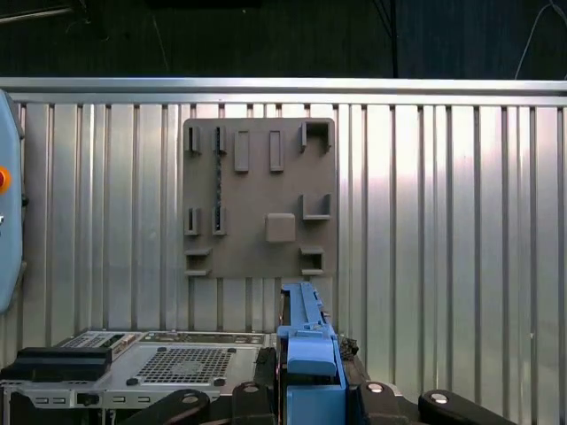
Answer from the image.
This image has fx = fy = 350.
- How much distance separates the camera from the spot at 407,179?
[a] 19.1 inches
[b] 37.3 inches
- a
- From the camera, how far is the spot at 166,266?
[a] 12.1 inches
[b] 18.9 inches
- b
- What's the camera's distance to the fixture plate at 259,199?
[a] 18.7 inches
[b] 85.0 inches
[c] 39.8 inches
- a
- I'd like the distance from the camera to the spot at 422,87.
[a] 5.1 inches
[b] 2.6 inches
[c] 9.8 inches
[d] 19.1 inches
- d
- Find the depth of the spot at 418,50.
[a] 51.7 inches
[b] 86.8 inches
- a
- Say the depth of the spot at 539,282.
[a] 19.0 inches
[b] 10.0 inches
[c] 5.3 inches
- a
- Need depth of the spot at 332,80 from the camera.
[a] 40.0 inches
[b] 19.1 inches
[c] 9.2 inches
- b
